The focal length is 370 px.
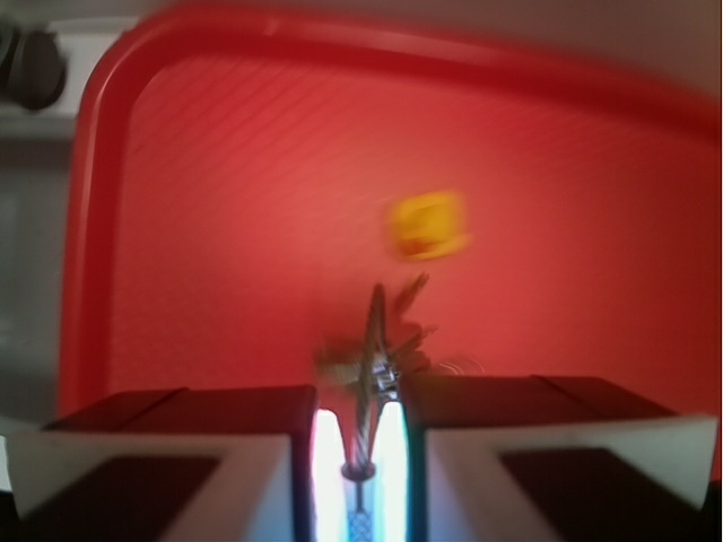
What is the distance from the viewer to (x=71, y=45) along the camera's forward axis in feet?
0.592

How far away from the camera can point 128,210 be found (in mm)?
182

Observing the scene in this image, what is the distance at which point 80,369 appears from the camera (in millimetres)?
176

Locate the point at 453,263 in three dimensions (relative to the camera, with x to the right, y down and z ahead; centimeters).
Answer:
(5.6, -0.7, 19.0)

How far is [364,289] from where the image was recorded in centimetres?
18.9

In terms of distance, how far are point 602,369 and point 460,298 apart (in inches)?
3.66

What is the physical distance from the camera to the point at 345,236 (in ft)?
0.613

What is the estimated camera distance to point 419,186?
18.6 centimetres

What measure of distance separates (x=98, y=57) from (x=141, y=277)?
0.118 meters

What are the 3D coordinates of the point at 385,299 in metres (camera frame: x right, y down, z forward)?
(0.021, 0.012, 0.190)

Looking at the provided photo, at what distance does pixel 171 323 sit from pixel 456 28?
21.1 cm

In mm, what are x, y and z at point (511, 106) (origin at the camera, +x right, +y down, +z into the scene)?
(85, -87, 185)

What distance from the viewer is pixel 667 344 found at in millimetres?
198

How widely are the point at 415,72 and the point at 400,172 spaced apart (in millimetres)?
49

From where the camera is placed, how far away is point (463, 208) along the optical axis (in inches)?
7.40

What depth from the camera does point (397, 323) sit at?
0.628ft

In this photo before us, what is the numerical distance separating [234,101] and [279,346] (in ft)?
0.406

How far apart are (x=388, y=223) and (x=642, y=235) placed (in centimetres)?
14.1
